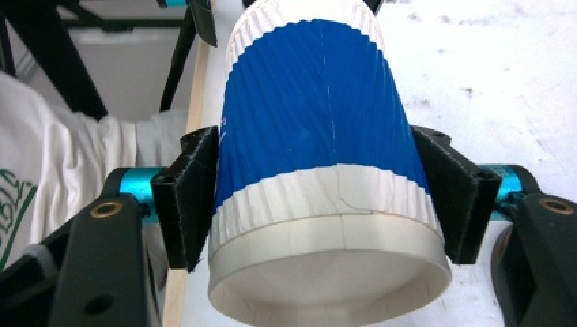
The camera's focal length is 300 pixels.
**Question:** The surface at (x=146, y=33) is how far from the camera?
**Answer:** Looks like 128.9 cm.

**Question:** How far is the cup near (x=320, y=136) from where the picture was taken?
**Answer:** I'd estimate 7.7 cm.

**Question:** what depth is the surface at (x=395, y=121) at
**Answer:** About 8.8 cm.

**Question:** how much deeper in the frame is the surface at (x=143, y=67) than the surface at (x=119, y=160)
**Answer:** It's 85.7 cm deeper.

